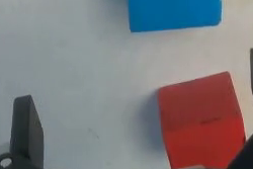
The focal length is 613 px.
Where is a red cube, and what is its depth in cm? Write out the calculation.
Pixel: (202, 119)
Endpoints: (162, 134), (240, 116)
Apparent size = √((240 - 162)² + (134 - 116)²) = 80 px
Physical size ≈ 4.8 cm
Distance = focal length · physical size / apparent size = 613 · 4.8 / 80 = 36.8 cm
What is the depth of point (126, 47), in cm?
39.8
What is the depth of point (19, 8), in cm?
38.3
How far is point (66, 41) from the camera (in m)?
0.397
